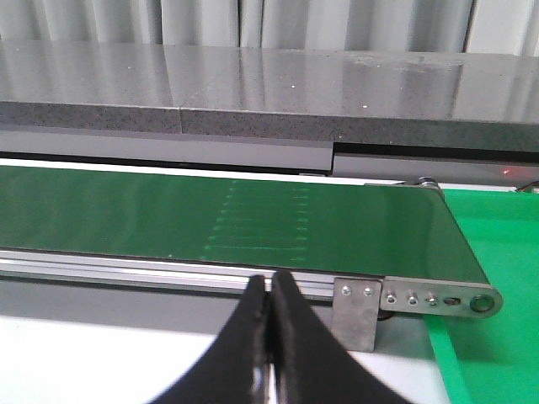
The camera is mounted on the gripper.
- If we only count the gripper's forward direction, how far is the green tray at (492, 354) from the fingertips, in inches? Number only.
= 6.3
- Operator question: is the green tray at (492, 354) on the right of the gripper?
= yes
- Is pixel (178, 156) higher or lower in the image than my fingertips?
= higher
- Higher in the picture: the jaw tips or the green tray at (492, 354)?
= the jaw tips
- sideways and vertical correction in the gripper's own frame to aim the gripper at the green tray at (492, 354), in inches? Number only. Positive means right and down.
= (6.7, 6.3)
